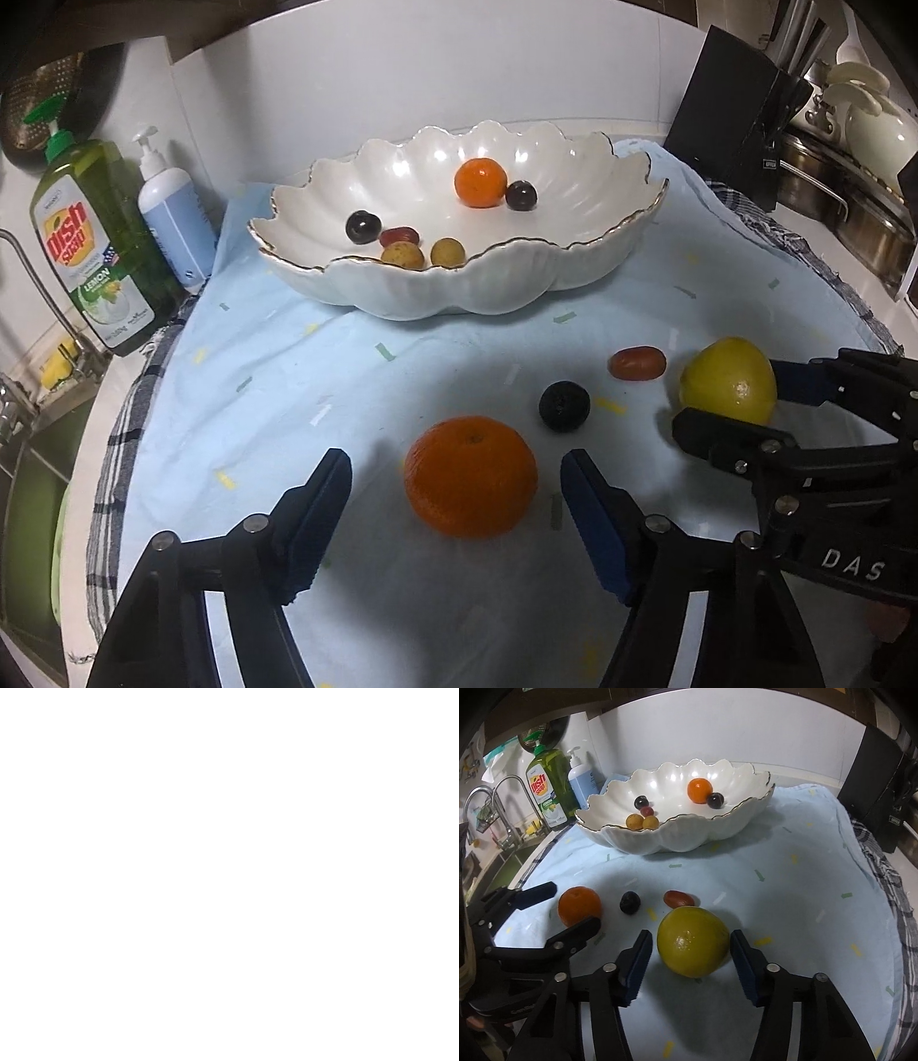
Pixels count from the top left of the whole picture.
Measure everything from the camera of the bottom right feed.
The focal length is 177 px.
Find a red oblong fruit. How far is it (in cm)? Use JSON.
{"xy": [678, 899], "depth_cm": 15.2}
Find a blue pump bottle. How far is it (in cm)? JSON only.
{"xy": [582, 777], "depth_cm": 29.5}
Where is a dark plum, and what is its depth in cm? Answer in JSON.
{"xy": [630, 902], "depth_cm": 15.6}
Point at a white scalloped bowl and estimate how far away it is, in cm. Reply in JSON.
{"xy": [683, 837], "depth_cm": 14.8}
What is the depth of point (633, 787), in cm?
30.2
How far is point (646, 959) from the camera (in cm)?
10.4
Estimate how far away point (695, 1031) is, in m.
0.09
